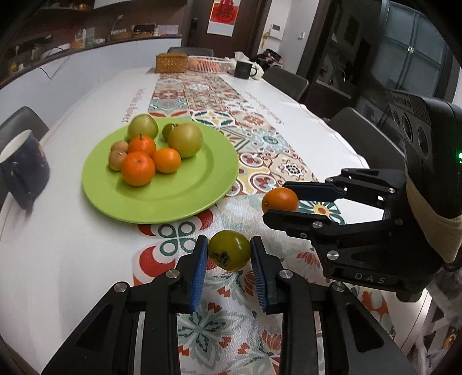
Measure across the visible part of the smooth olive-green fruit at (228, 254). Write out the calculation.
Physical span ≈ 2.8 cm
Edge pixels: (226, 270), (232, 230)
Span in the image = sqrt((232 - 226)^2 + (270 - 230)^2) = 40 px
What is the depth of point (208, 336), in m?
0.113
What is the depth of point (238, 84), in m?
0.662
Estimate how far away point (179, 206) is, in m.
0.177
